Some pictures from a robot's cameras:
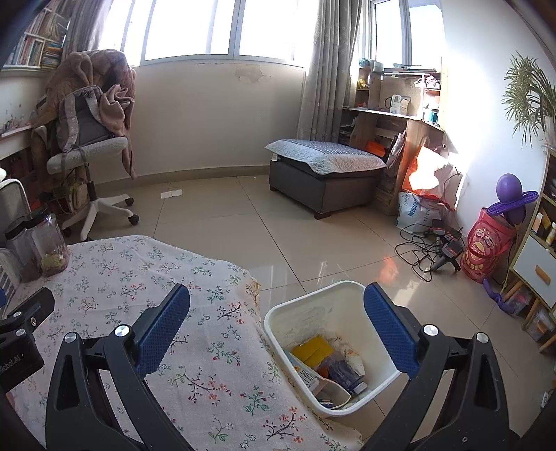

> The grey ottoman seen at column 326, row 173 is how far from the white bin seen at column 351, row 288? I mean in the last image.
73.8 cm
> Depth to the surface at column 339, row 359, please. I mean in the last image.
41.6 cm
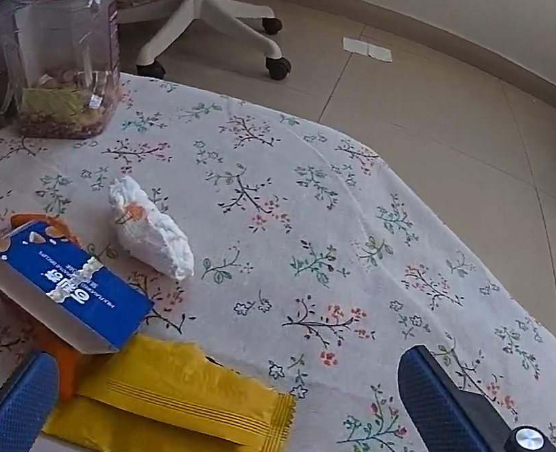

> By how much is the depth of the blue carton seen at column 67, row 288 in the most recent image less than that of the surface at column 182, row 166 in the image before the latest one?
145.4 cm
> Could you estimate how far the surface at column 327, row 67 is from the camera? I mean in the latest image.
113.0 cm
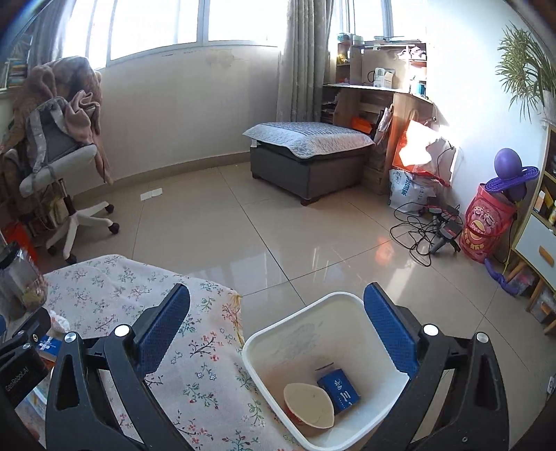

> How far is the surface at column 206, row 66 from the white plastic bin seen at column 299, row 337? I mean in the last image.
178.1 cm
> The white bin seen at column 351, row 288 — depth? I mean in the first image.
41.2 cm
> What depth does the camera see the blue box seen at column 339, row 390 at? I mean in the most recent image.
36.8 cm
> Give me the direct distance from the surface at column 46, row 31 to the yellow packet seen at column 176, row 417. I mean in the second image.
29.8 cm
